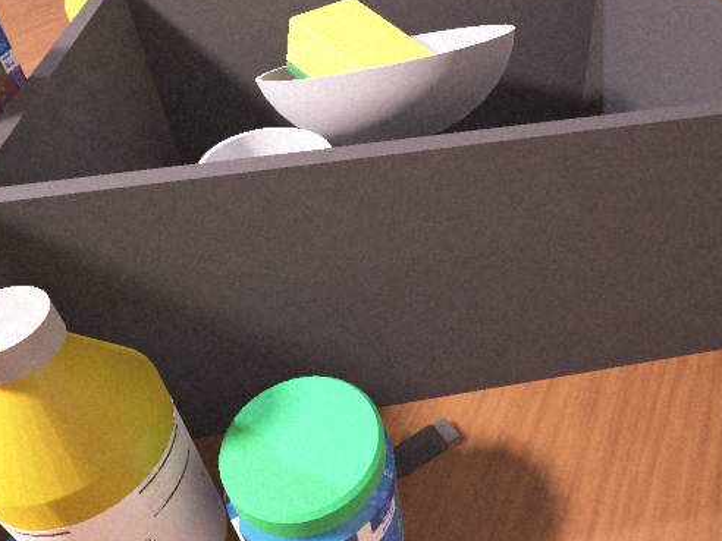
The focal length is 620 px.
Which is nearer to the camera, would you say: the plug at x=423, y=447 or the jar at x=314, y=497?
Pretty sure it's the jar.

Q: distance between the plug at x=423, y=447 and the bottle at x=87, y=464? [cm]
It comes to 17 centimetres.

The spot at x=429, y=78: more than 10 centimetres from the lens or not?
Yes

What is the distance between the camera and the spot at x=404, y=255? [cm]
About 29 centimetres from the camera.

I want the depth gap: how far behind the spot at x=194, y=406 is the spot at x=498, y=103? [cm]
By about 21 centimetres.

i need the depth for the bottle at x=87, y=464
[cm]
Maybe 22 centimetres.

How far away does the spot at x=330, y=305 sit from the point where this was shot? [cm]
That's 31 centimetres.

